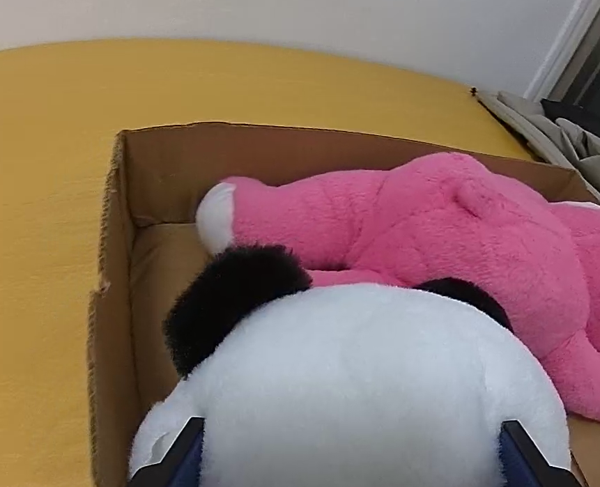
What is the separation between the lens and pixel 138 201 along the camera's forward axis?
0.907 feet

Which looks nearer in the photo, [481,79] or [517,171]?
[517,171]

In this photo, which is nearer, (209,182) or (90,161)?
(209,182)

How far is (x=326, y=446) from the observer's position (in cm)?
8.8

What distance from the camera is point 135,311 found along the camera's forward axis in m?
0.243

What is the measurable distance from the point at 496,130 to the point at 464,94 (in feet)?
0.478

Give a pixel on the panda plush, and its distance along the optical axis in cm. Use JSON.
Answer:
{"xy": [352, 455], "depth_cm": 8.6}

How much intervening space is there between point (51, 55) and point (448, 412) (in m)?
0.665

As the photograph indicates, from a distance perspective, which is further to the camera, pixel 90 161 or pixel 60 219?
pixel 90 161

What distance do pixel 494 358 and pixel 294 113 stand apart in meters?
0.442

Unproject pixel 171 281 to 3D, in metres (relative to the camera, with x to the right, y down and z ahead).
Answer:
(-0.082, 0.023, 0.265)

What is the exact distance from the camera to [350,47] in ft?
2.370

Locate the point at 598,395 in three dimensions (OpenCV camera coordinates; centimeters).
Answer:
(21.7, 10.5, 24.2)

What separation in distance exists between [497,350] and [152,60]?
1.907 feet

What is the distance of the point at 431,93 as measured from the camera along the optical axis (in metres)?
0.714

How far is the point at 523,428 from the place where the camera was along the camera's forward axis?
0.096 meters

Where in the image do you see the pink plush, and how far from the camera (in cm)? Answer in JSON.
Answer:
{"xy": [449, 261], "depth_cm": 20.9}

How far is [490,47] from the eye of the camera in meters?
0.779

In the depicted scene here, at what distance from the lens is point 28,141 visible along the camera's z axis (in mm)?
354

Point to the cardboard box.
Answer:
[112, 261]
